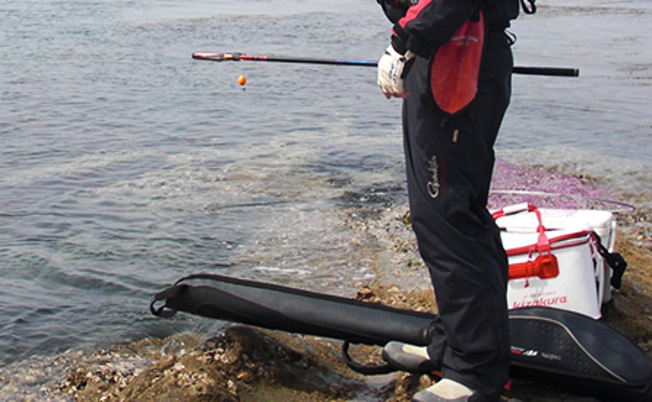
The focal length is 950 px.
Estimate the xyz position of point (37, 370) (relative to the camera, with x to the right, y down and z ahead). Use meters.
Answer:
(-1.60, 0.94, 5.21)

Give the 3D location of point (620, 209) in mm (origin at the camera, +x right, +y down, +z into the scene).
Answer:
(2404, 57, 8211)

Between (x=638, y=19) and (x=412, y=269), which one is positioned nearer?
(x=412, y=269)

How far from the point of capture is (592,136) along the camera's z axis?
1102 centimetres

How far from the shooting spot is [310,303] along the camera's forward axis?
16.2ft

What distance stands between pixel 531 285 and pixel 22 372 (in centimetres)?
277

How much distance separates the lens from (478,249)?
12.7 feet

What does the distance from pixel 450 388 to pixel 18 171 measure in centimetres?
641

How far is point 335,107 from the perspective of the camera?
41.0 feet

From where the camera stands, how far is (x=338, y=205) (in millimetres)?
8395

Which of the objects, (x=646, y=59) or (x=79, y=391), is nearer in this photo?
(x=79, y=391)

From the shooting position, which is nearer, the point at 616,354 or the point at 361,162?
the point at 616,354

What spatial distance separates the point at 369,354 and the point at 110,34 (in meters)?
15.2

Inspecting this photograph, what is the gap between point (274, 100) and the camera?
42.5 feet

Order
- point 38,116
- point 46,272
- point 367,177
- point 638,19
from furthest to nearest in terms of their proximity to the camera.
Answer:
point 638,19 → point 38,116 → point 367,177 → point 46,272

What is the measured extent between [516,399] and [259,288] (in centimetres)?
147

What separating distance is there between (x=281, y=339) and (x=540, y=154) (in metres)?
5.86

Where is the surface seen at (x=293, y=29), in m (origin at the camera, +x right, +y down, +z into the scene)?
(-0.71, -3.66, 20.21)

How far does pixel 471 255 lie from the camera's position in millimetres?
3865

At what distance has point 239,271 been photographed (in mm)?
6731

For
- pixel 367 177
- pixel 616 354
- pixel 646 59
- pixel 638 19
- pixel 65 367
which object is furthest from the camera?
pixel 638 19

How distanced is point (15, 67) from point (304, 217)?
871 centimetres

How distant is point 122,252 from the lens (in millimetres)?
7110
